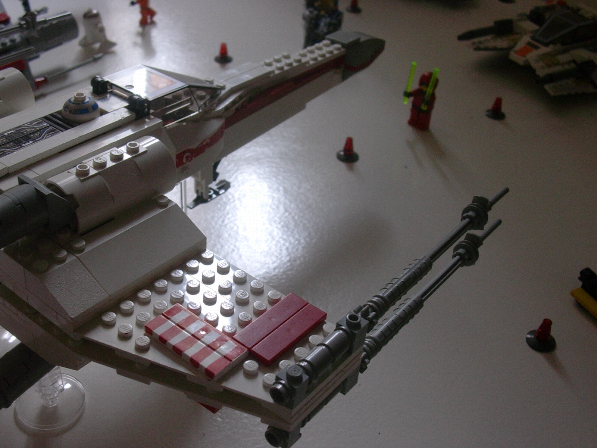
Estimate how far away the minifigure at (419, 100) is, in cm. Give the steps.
Edge pixels: (435, 68), (426, 130)
Actual size ≈ 4.8 cm
Size in pixels = √((435 − 426)² + (130 − 68)²) = 63 px
Focal length ≈ 770 px
Depth = focal length × actual size ÷ size in pixels = 770 × 4.8 ÷ 63 = 58.7 cm
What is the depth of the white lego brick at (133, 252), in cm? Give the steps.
Edge pixels: (91, 274), (187, 216)
Actual size ≈ 4.0 cm
Size in pixels = √((187 − 91)² + (274 − 216)²) = 112 px
Depth = focal length × actual size ÷ size in pixels = 770 × 4.0 ÷ 112 = 27.5 cm
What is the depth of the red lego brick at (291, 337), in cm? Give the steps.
Edge pixels: (257, 358), (319, 308)
Actual size ≈ 2.7 cm
Size in pixels = √((319 − 257)² + (358 − 308)²) = 80 px
Depth = focal length × actual size ÷ size in pixels = 770 × 2.7 ÷ 80 = 26.0 cm
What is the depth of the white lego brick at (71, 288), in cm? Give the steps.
Edge pixels: (26, 267), (81, 321)
Actual size ≈ 2.6 cm
Size in pixels = √((81 − 26)² + (321 − 267)²) = 77 px
Depth = focal length × actual size ÷ size in pixels = 770 × 2.6 ÷ 77 = 26.0 cm
